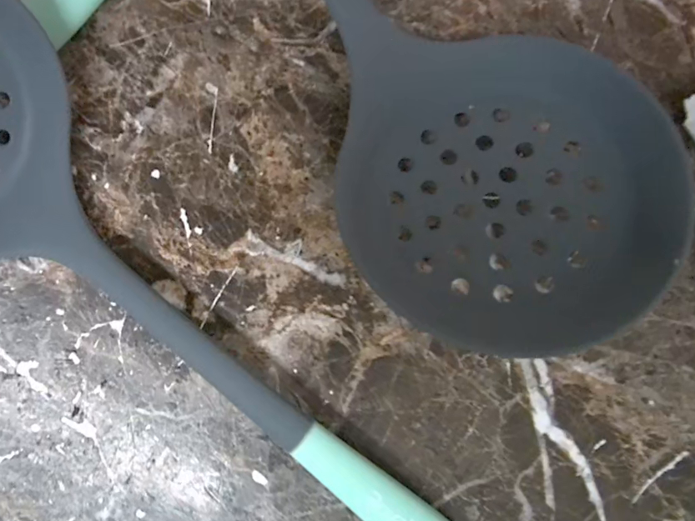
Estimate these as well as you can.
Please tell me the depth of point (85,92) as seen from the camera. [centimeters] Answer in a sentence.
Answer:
From the viewpoint of this photo, point (85,92) is 19.1 cm away.
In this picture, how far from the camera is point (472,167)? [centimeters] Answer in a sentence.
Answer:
The z-distance from the camera to point (472,167) is 21.9 cm.
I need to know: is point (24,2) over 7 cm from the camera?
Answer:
Yes.
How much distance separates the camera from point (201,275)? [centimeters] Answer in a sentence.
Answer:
From the lens, point (201,275) is about 21.0 cm away.
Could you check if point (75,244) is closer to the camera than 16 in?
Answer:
Yes.
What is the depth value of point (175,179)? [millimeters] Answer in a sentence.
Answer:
From the viewpoint of this photo, point (175,179) is 203 mm away.
